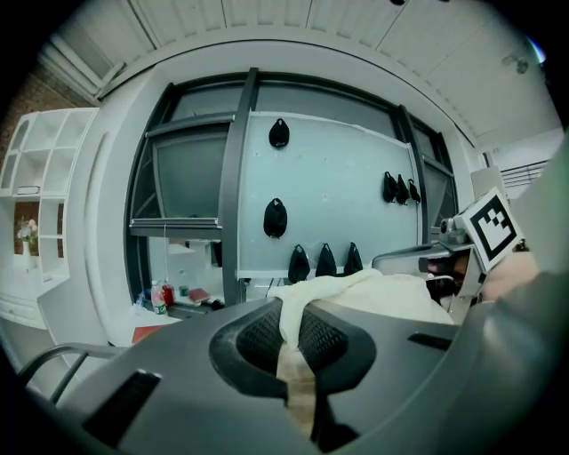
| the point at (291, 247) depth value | 87.7 centimetres. |
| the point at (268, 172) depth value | 87.0 centimetres. |
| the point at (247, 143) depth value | 85.2 centimetres. |
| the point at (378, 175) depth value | 95.3 centimetres. |
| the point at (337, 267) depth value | 90.6 centimetres. |
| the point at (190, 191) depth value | 92.8 centimetres. |
